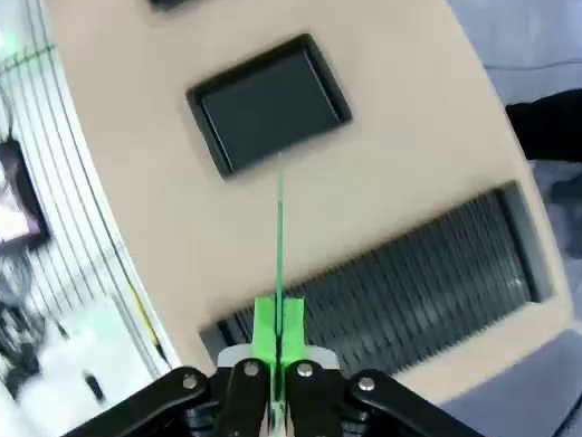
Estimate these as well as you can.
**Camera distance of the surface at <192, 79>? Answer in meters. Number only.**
0.545

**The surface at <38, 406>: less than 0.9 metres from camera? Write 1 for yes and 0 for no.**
1

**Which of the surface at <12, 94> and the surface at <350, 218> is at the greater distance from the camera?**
surface at <12, 94>

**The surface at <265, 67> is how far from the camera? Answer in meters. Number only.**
0.534

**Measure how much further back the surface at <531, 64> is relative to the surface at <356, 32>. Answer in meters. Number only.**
0.817

